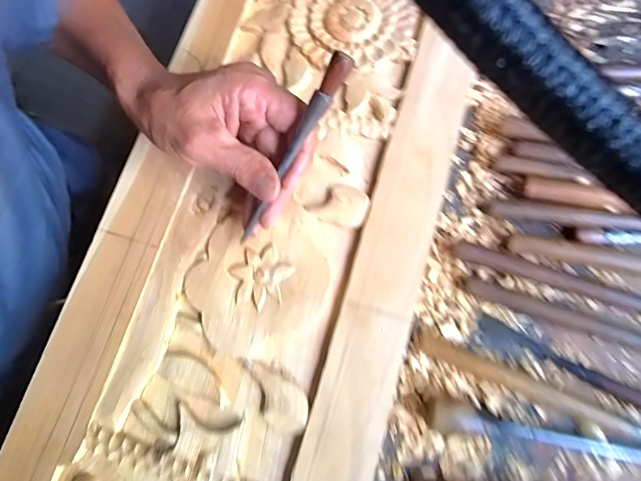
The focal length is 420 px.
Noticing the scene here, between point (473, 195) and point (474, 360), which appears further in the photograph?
point (473, 195)

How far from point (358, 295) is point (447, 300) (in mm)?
92

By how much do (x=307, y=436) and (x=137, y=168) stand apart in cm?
24.7

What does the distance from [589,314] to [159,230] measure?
1.136ft

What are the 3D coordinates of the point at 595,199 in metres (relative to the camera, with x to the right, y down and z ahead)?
(0.227, -0.034, 0.349)

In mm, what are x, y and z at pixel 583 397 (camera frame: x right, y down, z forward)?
(199, 119, 320)

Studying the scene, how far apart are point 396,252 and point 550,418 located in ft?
0.57

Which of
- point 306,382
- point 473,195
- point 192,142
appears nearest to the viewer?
point 192,142

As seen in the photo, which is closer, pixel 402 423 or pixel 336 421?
pixel 336 421

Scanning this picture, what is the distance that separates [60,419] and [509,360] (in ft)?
1.12

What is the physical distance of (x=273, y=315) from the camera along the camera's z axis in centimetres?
30.9

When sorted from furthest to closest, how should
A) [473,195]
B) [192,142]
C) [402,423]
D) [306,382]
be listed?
1. [473,195]
2. [402,423]
3. [306,382]
4. [192,142]

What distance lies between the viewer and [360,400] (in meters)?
0.28

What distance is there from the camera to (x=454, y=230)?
36.8 cm

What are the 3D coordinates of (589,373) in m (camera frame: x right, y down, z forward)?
(0.203, 0.100, 0.318)

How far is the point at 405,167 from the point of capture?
32.9 cm

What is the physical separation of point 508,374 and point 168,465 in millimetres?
252

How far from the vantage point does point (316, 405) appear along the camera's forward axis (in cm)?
28.9

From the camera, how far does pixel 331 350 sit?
0.972 ft

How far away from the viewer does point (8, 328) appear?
0.39 meters

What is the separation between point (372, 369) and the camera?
0.29m

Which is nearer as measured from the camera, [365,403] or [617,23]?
[365,403]

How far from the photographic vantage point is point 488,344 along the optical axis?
0.34 m
